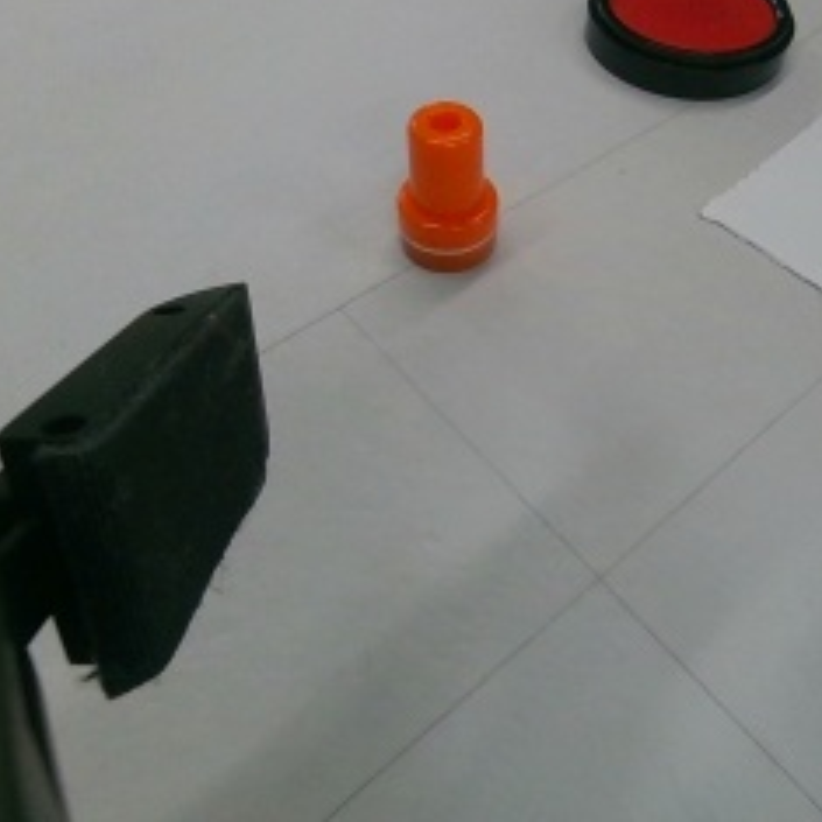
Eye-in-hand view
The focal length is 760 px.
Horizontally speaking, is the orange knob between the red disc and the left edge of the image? Yes
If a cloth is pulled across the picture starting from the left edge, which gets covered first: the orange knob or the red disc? The orange knob
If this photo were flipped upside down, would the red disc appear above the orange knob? No
